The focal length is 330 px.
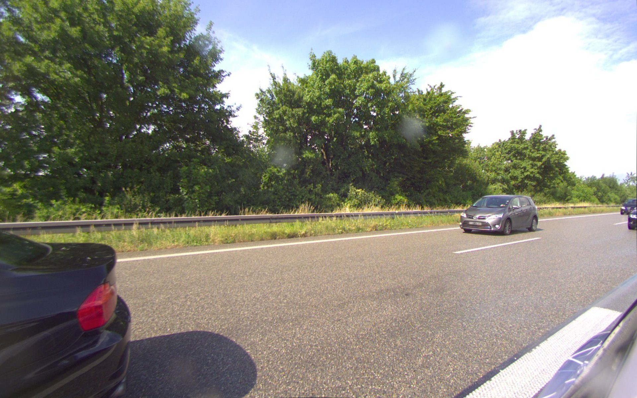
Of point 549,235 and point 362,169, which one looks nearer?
point 549,235

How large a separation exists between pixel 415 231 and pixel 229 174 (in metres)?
8.64

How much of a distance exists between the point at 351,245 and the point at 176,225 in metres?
5.33

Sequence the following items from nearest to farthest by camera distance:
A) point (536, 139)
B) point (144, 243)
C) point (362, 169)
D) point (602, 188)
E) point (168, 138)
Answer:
point (144, 243) → point (168, 138) → point (362, 169) → point (536, 139) → point (602, 188)

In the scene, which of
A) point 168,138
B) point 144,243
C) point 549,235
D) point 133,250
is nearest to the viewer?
point 133,250

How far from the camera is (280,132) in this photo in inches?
749

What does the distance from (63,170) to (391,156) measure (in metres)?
16.9

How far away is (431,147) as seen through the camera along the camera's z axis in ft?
75.1

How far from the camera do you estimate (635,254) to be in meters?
8.45

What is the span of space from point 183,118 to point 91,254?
6.88 meters

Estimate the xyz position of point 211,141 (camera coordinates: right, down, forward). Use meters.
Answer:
(-5.19, -2.60, 16.57)

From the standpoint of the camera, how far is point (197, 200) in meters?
13.1

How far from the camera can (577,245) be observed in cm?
1003

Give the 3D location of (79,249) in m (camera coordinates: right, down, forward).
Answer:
(-5.75, 1.27, 8.07)

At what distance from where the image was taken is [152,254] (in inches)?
319

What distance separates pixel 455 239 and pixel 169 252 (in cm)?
887

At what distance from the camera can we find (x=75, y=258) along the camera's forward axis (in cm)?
765

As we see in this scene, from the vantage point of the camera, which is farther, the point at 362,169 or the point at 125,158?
the point at 362,169

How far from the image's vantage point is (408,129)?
70.0ft

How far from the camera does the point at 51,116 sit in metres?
11.5

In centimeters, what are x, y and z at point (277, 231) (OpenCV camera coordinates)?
(-127, 119, 1138)

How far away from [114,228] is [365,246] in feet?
22.9

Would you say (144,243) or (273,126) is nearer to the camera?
(144,243)
